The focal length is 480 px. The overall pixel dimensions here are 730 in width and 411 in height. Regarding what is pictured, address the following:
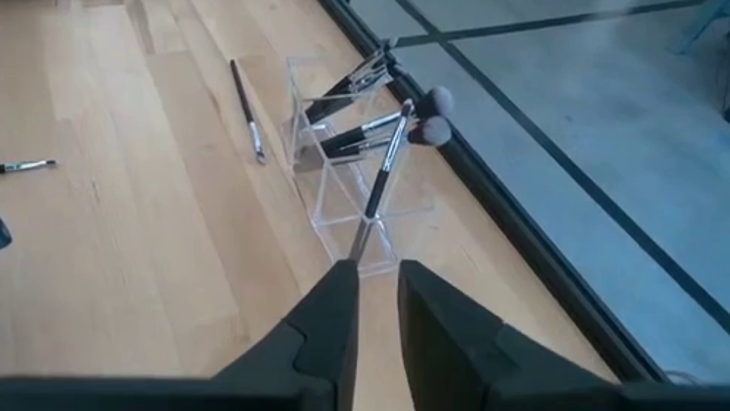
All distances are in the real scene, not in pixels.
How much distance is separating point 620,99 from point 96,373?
2495mm

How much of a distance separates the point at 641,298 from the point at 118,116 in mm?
1596

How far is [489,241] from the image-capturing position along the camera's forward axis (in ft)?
1.36

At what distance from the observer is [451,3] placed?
2549 mm

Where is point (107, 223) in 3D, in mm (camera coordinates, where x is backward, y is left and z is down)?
(-343, 195, 14)

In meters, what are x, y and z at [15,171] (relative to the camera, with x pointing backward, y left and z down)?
(-0.356, 0.279, -0.028)

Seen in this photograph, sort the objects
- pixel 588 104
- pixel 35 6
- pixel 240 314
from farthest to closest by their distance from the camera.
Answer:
pixel 588 104, pixel 35 6, pixel 240 314

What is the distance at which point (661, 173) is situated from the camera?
197.3 centimetres

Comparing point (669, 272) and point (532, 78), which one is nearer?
point (669, 272)

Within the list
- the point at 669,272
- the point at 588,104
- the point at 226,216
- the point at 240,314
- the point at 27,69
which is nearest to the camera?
the point at 240,314

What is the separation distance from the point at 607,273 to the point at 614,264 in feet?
0.20

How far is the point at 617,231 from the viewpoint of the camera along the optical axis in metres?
1.70

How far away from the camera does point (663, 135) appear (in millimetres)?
2157

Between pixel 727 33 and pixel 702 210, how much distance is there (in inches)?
70.54

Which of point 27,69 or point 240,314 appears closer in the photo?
point 240,314

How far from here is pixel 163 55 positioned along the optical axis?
19.20 inches

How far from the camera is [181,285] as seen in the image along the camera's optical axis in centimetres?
32.5

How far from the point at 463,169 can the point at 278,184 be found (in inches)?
7.01

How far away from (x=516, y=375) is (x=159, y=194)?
364 mm

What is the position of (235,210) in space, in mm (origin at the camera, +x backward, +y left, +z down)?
(-377, 105, 4)

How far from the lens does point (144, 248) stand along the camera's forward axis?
33.6 cm

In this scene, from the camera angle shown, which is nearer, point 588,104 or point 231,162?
point 231,162

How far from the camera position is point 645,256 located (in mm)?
1653
